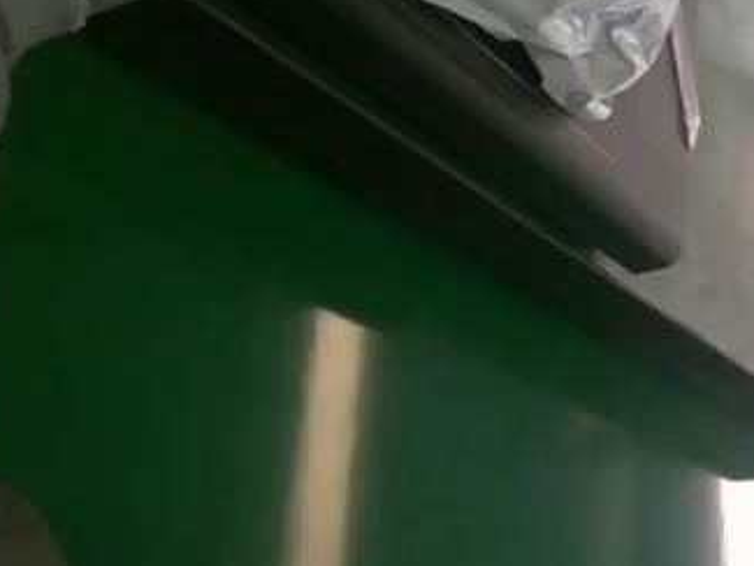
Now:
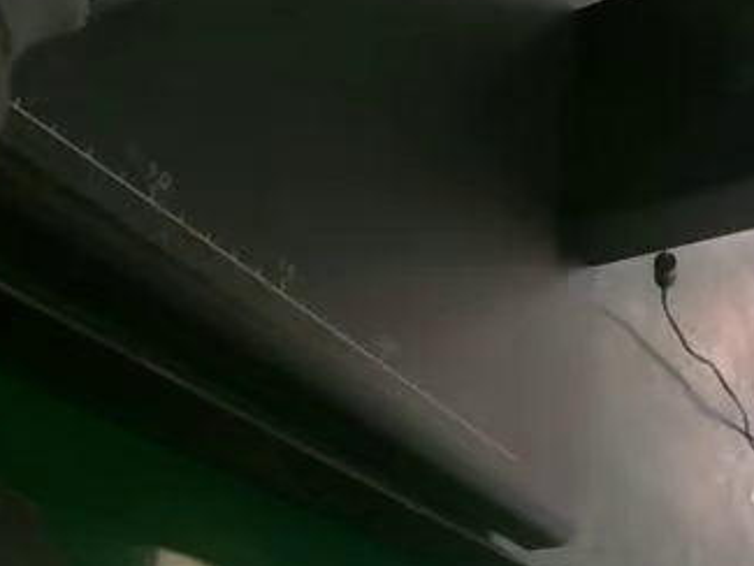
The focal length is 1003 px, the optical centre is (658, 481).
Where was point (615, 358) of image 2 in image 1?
[728, 100]
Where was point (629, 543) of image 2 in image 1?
[743, 295]
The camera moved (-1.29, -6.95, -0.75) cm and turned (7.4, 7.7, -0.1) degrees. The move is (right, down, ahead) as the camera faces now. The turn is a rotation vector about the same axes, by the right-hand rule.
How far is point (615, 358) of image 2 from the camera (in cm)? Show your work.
Match in image 1: (728, 100)
Lens distortion: small
With the camera's turn undone = (728, 100) rotated by (-7.4, -7.7, 0.1) degrees = (593, 242)
Disparity in y = 242 − 358 = -116 px
Pixels from centre = 242 − 481 = -239 px
Depth = (focal length × move down − pixels from centre × move ahead) / disparity = (1003 × (-6.95) − (-239) × (-0.75)) / (-116) = (-6970.85 − 179.25) / (-116) = -7150.1 / (-116) = 61.6 cm
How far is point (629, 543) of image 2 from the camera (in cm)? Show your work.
Match in image 1: (743, 295)
Lens distortion: small
With the camera's turn undone = (743, 295) rotated by (-7.4, -7.7, 0.1) degrees = (608, 427)
Disparity in y = 427 − 543 = -116 px
Pixels from centre = 427 − 481 = -54 px
Depth = (focal length × move down − pixels from centre × move ahead) / disparity = (1003 × (-6.95) − (-54) × (-0.75)) / (-116) = (-6970.85 − 40.5) / (-116) = -7011.35 / (-116) = 60.4 cm
